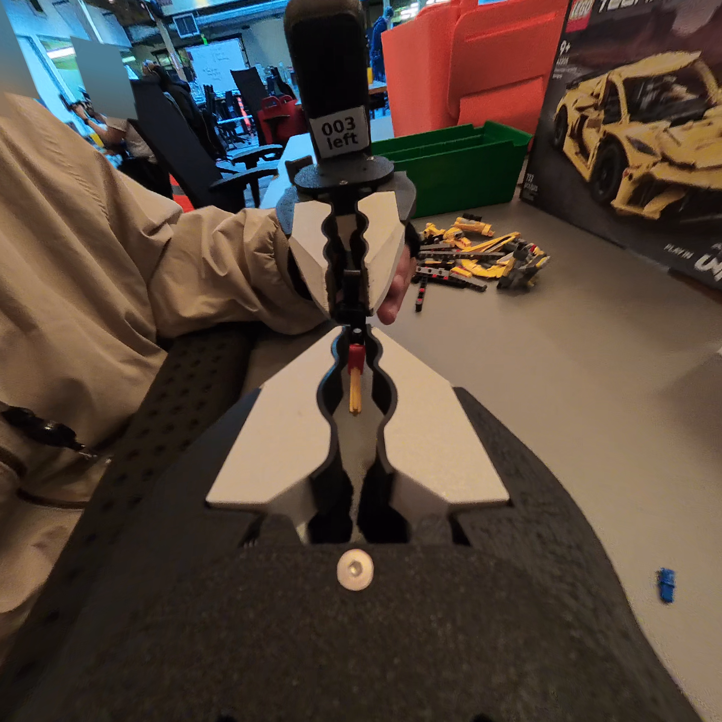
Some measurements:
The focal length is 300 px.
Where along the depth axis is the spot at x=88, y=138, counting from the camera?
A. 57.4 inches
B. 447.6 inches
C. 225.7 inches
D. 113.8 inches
D

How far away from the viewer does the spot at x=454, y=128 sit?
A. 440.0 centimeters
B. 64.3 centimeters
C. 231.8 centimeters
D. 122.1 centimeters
B

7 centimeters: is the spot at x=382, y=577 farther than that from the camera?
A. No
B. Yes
A

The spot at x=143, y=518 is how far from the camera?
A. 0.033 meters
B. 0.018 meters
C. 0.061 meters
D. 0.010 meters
C

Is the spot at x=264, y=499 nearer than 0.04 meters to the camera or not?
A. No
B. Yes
A

